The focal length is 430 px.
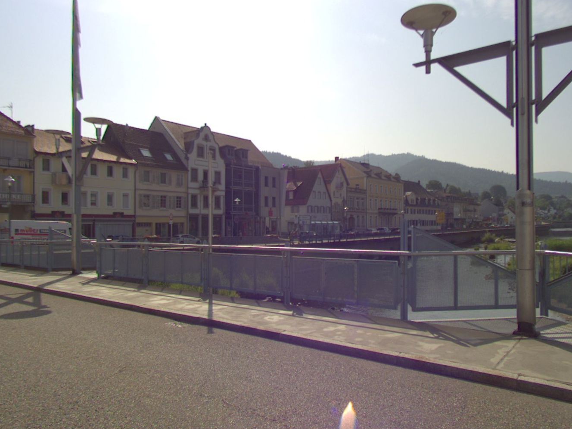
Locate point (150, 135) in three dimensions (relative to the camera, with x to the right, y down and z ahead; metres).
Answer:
(-18.21, -10.32, 57.70)

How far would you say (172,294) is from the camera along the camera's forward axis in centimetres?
2806

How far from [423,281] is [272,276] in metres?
2.83

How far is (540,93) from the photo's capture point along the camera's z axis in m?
5.44

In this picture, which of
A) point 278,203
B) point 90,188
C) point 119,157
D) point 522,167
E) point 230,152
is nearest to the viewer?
point 522,167

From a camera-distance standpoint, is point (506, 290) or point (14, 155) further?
point (14, 155)

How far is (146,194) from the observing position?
51.6 metres

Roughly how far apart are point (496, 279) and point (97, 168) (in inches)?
1851

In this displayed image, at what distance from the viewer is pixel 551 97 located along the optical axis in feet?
17.6

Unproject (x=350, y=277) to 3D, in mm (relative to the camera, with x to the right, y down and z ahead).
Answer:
(1056, 1000, 7014)

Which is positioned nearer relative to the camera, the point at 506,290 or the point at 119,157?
the point at 506,290

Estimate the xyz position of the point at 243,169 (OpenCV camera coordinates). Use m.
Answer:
(-6.48, -6.77, 65.74)

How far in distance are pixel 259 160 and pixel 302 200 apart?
40.5 ft

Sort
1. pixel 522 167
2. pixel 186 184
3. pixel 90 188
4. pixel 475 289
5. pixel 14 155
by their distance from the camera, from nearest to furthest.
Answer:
pixel 522 167 → pixel 475 289 → pixel 14 155 → pixel 90 188 → pixel 186 184

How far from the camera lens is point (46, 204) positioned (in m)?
50.1

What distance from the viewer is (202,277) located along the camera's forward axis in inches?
363

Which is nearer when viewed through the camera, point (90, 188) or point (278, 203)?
point (90, 188)

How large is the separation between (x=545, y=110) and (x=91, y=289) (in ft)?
31.0

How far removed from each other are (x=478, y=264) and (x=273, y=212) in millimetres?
65169

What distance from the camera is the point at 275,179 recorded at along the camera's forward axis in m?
72.1

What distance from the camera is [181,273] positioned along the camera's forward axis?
9.74m

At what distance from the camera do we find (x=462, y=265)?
21.0 ft

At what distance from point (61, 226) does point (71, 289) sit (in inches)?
1173
